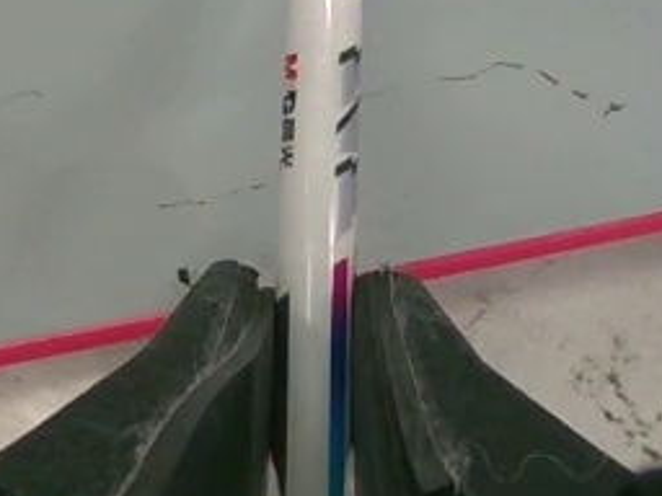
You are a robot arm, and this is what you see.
what is distance of the spot at [420, 60] to the camera
196 mm
what is distance of the spot at [50, 210] to the camera
195 mm
what is distance of the spot at [647, 187] to the camera
242 mm
what is distance of the spot at [565, 207] to the camera
238 mm
what is distance of the spot at [513, 14] to the camera
194 mm
